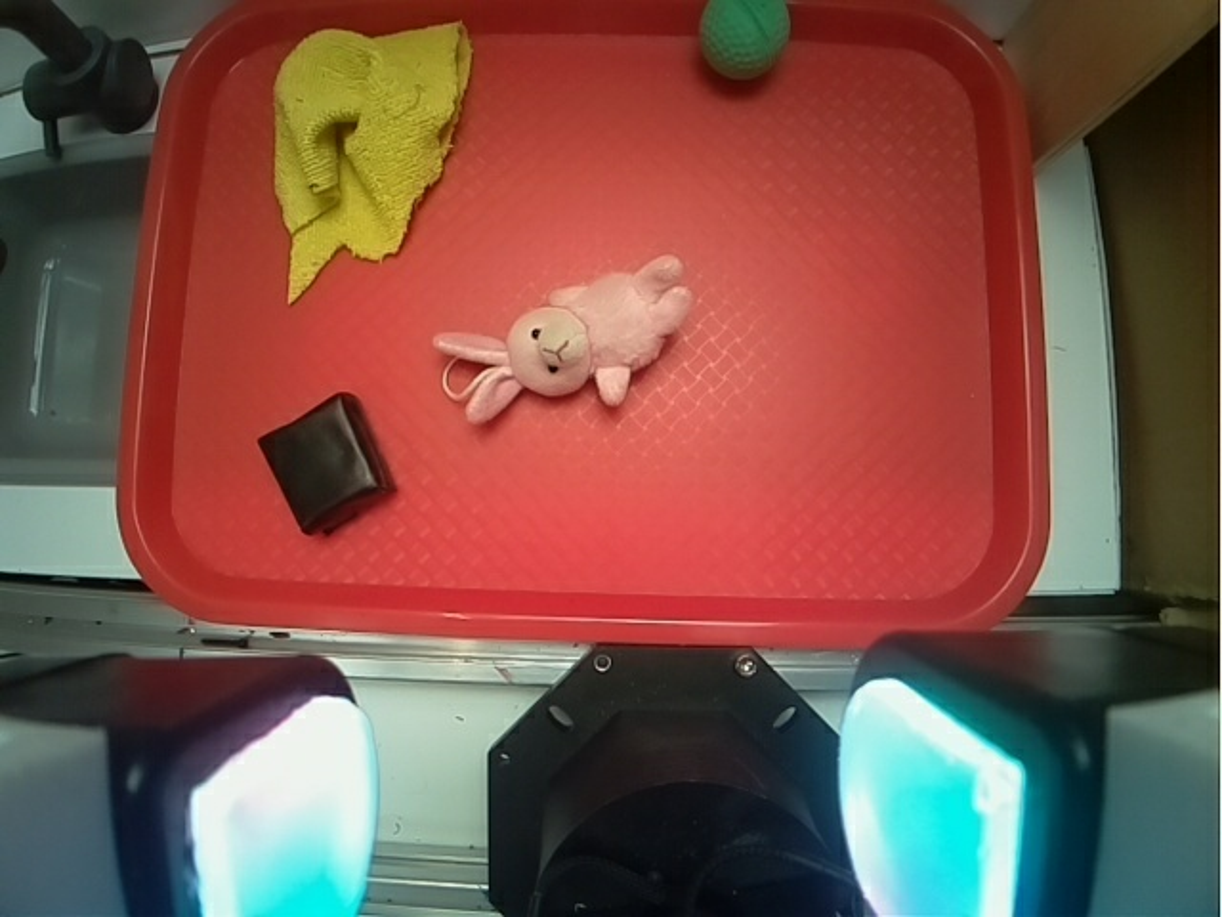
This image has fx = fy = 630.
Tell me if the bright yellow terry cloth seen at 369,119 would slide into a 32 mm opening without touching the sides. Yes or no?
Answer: No.
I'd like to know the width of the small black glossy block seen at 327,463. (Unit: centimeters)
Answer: About 4.2 cm.
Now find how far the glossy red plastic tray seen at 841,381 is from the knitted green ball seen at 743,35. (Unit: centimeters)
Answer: About 15.7 cm.
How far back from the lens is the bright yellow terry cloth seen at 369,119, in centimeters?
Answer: About 27.4 cm.
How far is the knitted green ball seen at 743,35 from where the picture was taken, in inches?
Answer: About 10.3 in.
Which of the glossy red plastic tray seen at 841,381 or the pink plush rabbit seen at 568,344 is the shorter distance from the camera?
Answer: The pink plush rabbit.
